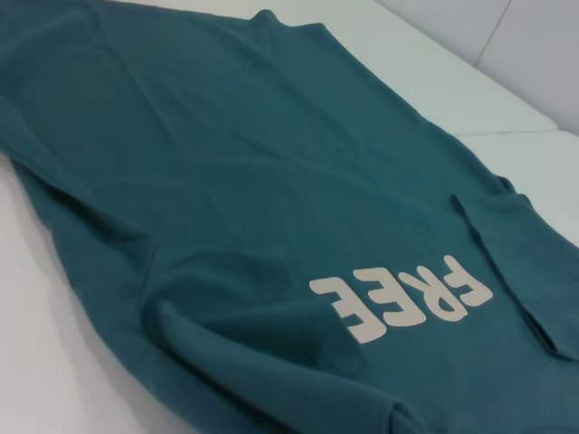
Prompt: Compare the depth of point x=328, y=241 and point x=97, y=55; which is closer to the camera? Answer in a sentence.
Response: I'd say point x=328, y=241.

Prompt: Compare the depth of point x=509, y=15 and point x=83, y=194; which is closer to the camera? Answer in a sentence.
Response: I'd say point x=83, y=194.

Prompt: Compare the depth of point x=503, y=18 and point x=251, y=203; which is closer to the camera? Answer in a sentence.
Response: I'd say point x=251, y=203.

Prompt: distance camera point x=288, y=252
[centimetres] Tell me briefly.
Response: Approximately 37.0 cm.

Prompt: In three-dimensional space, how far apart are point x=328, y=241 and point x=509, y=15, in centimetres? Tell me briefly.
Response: Best guess: 68.4 cm.

